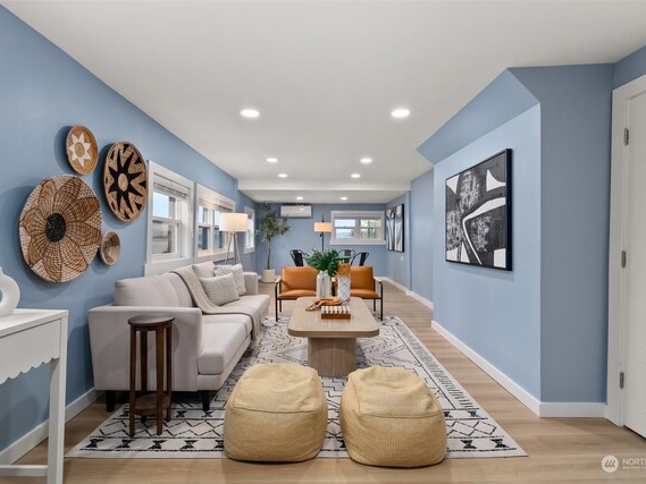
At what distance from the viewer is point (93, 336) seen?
2.46 metres

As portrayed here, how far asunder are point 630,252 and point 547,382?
1.02 m

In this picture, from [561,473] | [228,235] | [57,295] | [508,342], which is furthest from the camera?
[228,235]

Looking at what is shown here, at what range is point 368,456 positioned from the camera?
75.9 inches

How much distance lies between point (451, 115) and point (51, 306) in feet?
11.7

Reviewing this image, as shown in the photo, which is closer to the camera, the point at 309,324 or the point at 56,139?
the point at 56,139

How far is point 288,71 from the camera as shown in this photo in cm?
260

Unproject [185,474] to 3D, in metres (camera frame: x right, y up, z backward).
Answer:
(-0.72, -1.21, -1.87)

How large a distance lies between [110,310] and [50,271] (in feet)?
1.46

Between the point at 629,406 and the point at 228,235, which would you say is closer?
the point at 629,406

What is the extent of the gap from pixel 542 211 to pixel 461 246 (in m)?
1.29

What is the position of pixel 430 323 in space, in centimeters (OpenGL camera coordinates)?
(152, -115, -506)

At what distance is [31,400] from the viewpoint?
2.09 metres

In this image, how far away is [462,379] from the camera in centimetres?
313

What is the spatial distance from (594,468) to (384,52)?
8.88 feet

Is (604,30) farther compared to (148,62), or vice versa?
(148,62)

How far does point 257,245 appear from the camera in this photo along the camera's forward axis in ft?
33.6

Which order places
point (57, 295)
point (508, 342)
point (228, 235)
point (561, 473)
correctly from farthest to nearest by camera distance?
1. point (228, 235)
2. point (508, 342)
3. point (57, 295)
4. point (561, 473)

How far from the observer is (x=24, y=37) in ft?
6.73

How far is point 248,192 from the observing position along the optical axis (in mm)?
7861

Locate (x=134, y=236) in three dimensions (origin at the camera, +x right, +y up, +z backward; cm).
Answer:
(-173, 5, -328)

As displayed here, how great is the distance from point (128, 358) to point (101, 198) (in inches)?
49.5

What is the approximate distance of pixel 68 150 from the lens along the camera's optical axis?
7.82ft
